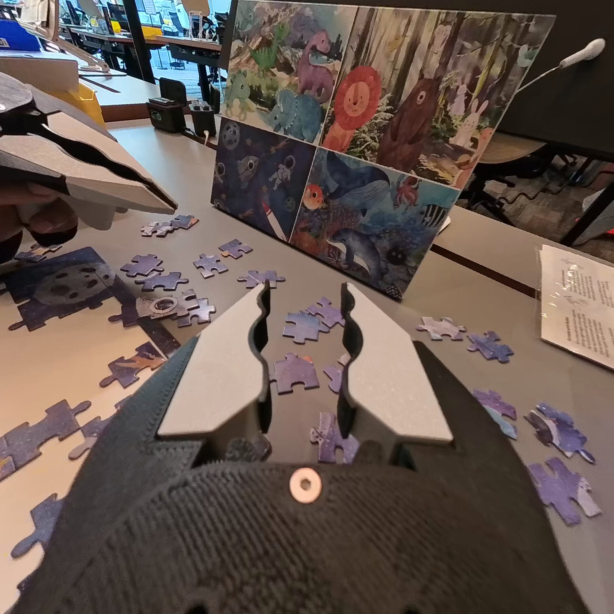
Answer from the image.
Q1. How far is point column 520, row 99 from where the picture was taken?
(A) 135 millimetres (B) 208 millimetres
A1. B

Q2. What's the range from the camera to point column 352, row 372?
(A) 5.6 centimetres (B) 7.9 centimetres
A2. B

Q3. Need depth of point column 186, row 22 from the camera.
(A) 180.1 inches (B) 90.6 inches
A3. A

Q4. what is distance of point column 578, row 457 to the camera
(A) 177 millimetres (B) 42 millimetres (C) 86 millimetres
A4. A

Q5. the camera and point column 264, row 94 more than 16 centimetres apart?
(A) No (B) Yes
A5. B

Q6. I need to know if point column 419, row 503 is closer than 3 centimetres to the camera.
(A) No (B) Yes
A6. A

